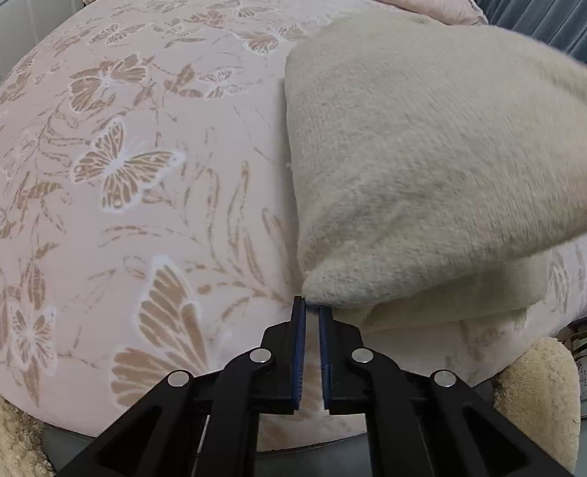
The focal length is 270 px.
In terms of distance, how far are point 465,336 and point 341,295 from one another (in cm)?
15.8

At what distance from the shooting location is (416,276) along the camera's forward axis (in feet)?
0.329

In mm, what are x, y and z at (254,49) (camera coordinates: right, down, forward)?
(-61, -271, 313)

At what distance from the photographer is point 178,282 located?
163 millimetres

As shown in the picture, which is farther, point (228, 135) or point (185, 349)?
point (228, 135)

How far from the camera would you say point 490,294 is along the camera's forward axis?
0.160m

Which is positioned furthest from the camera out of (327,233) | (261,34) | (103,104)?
(261,34)

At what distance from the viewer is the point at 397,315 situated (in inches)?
5.88

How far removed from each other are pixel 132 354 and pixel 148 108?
0.765ft

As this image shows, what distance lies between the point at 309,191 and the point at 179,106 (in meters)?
0.192

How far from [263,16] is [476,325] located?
594 mm

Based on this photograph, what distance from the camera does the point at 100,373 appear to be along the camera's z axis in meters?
0.126

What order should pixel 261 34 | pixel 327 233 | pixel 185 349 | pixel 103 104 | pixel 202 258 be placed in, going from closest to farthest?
pixel 327 233
pixel 185 349
pixel 202 258
pixel 103 104
pixel 261 34

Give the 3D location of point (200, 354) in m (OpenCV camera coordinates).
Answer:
(-0.058, 0.071, 0.147)

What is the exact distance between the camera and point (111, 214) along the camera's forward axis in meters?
0.173

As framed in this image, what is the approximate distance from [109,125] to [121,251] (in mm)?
149

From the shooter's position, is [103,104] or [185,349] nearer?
[185,349]

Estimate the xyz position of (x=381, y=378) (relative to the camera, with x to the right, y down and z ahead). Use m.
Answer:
(0.024, 0.039, 0.064)

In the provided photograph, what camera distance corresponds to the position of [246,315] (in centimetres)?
16.3

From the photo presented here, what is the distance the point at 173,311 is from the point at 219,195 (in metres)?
0.092

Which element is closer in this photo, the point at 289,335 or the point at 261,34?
the point at 289,335

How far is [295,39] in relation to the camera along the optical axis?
34.9 cm

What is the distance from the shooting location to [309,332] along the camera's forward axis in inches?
6.50
